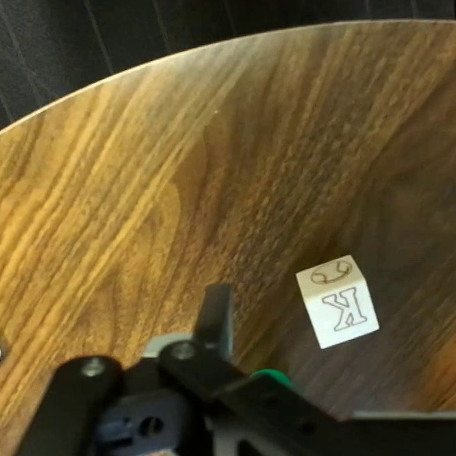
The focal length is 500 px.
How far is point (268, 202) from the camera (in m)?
0.246
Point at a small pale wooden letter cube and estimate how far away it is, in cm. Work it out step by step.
Pixel: (337, 302)
Endpoints: (325, 263), (351, 339)
Size in the image = √((351 − 325)² + (339 − 263)²) = 80 px
Real size ≈ 4.0 cm
Depth = focal length × real size / size in the image = 500 × 4.0 / 80 = 25.0 cm
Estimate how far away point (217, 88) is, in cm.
22.5
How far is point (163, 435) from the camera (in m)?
0.116
